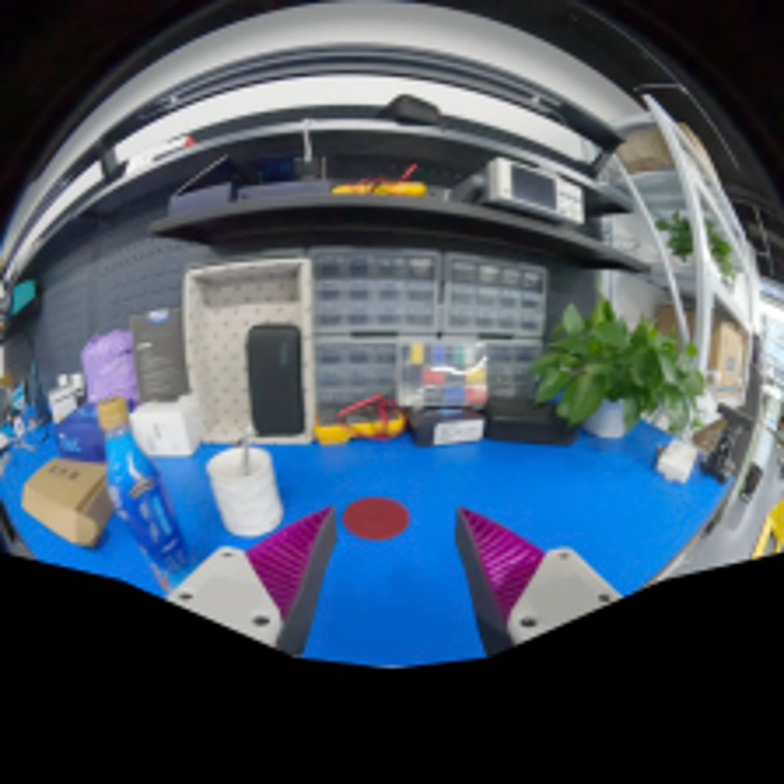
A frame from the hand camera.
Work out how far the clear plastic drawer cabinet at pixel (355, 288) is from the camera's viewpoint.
~23.9 inches
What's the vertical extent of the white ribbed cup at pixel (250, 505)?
~3.6 inches
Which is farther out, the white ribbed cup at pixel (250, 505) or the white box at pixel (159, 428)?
The white box
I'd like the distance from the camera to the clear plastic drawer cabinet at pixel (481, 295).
~25.7 inches
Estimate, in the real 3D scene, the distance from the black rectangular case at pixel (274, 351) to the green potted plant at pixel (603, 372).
~23.7 inches
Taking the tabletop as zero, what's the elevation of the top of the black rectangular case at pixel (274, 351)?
~8.8 inches
